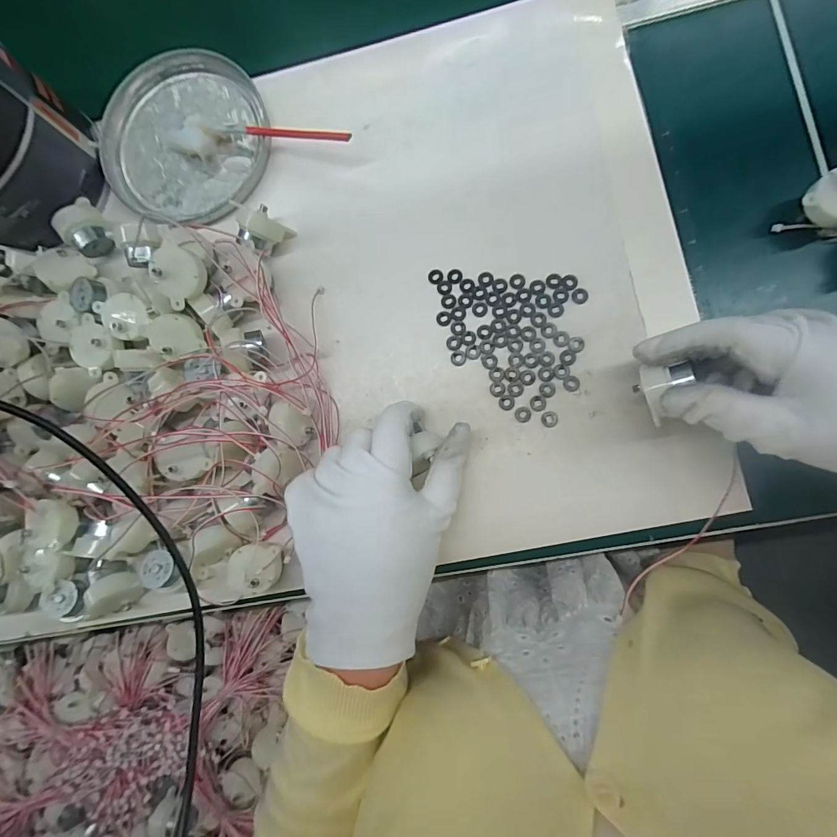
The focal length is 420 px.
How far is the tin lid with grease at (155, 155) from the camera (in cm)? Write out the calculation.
Endpoints: (184, 48), (184, 224)
True size ≈ 13.5 cm
Size in pixels = 224 - 48 = 176 px
Depth = focal length * true size / size in pixels = 420 * 13.5 / 176 = 32.2 cm
